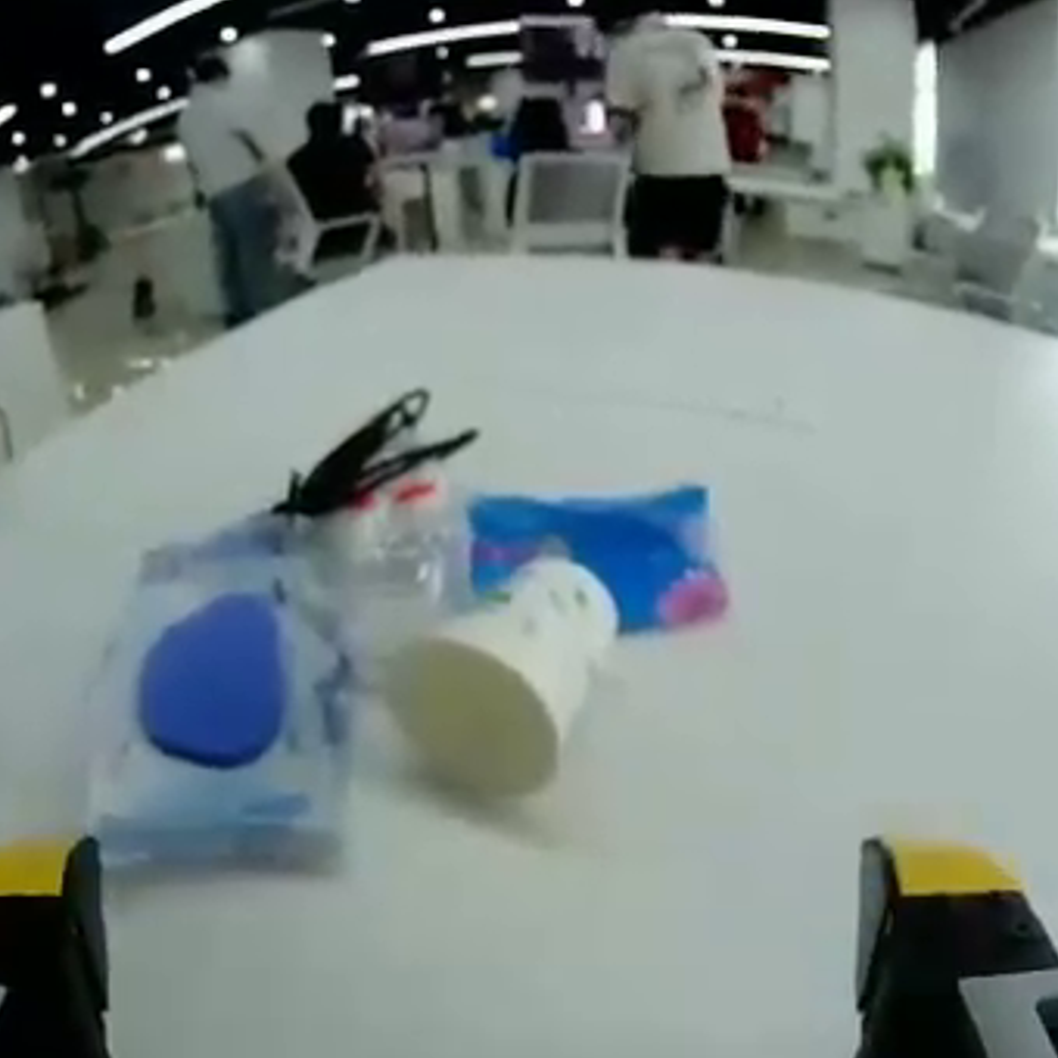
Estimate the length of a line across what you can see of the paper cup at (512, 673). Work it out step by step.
Actual size: about 5.4 cm
Edges: (473, 613), (562, 748)
Apparent size = sqrt((562 - 473)^2 + (748 - 613)^2) = 162 px
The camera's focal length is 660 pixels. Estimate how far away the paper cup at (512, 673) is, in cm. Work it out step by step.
Depth = focal length * actual size / apparent size = 660 * 5.4 / 162 = 22.0 cm
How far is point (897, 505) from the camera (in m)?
0.374
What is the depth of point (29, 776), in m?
0.252
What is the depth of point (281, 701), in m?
0.278
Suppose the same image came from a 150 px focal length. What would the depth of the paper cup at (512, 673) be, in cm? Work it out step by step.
Depth = focal length * actual size / apparent size = 150 * 5.4 / 162 = 5.0 cm
